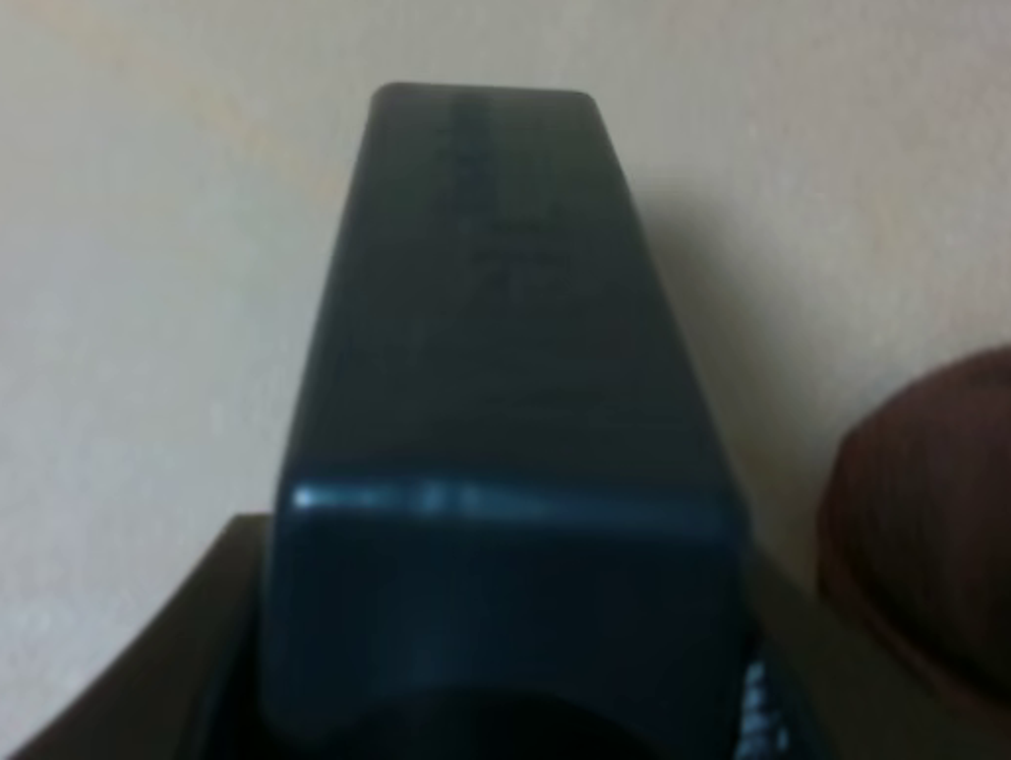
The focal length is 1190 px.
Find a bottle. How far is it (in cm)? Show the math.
Location: (490, 408)
Edges: (296, 417), (713, 427)
Size in pixels = √((713 - 296)² + (427 - 417)²) = 417 px
Physical size ≈ 3.3 cm
Distance from the camera = focal length × physical size / size in pixels = 1190 × 3.3 / 417 = 9.4 cm
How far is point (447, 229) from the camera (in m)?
0.125
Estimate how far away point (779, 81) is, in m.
0.224
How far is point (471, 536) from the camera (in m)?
0.086
